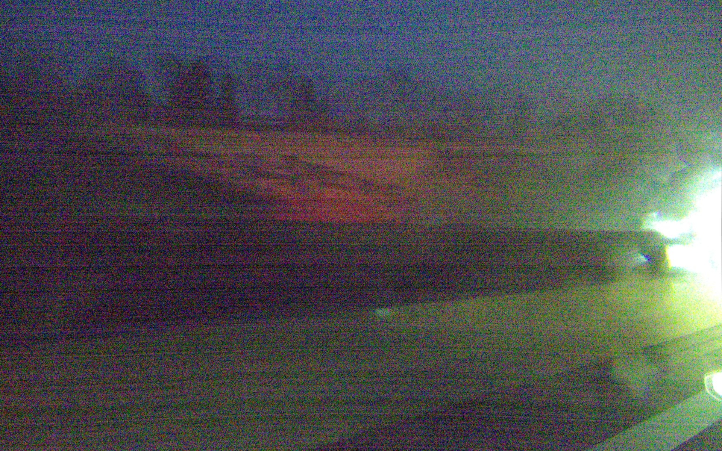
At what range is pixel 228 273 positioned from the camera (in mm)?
3304

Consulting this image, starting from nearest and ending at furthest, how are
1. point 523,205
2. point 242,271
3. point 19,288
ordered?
point 19,288 < point 242,271 < point 523,205

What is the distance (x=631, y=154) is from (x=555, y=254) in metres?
32.5

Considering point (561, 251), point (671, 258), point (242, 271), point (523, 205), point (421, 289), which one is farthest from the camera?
point (523, 205)

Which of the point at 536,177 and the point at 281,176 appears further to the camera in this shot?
the point at 536,177

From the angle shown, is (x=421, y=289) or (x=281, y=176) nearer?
(x=421, y=289)

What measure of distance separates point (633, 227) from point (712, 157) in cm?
3336

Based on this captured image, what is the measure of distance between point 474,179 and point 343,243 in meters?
30.9

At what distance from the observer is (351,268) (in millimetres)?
4702

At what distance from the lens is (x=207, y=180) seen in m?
26.2

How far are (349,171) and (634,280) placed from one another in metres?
25.1

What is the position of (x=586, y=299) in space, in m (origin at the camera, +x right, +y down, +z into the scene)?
(2.80, 0.87, 4.66)

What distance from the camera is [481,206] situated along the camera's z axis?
1361 inches

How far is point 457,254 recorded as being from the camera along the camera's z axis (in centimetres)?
513

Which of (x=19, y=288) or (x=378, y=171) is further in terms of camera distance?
(x=378, y=171)

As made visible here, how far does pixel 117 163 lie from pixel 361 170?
16853 millimetres

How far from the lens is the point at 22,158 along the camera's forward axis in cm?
2159

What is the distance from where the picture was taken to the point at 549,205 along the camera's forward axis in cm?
4021

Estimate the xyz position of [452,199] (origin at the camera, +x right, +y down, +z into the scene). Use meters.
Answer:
(7.75, -2.38, 32.31)

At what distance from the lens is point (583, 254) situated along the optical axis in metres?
6.23

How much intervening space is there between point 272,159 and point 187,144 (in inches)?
248

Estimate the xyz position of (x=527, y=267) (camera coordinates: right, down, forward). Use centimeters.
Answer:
(225, 52, 508)

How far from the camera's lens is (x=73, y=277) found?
277 centimetres
